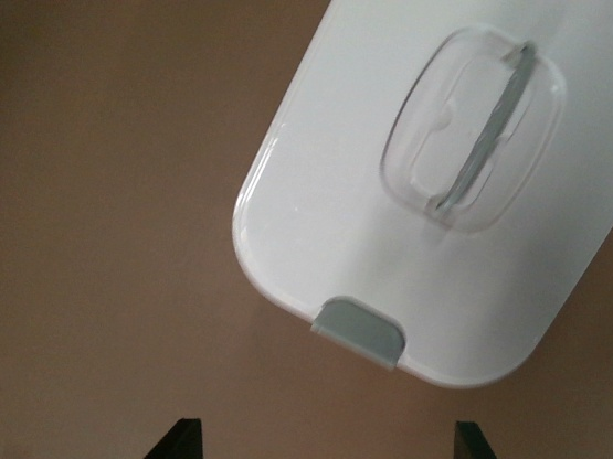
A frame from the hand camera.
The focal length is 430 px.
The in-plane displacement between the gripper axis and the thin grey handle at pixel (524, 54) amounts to 12 cm right and 19 cm up.
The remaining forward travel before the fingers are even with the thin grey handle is 12 cm.
